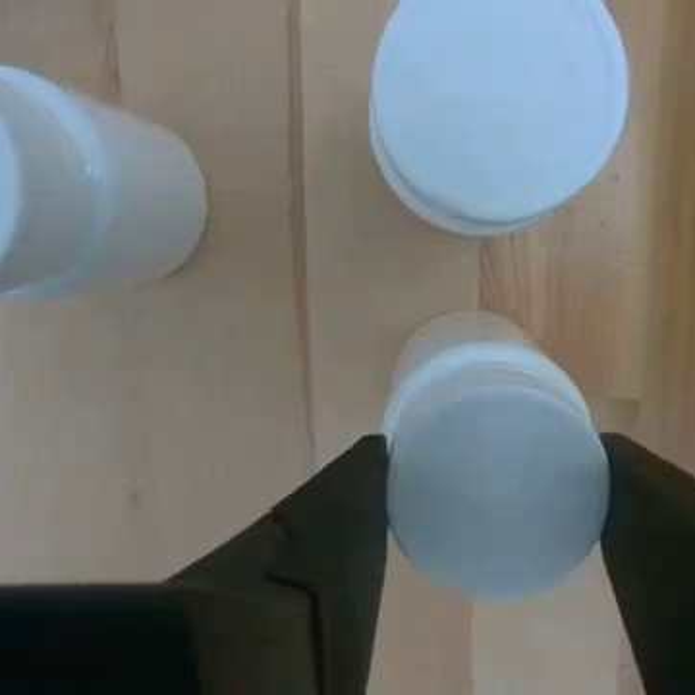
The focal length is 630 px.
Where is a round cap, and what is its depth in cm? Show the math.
Location: (500, 70)
Endpoints: (373, 111), (624, 111)
Size in the image = 624 - 373 = 251 px
Real size ~ 3.4 cm
Depth = focal length * real size / size in the image = 630 * 3.4 / 251 = 8.5 cm
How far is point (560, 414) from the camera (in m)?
0.093
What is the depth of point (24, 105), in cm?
9.5
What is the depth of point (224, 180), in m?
0.154
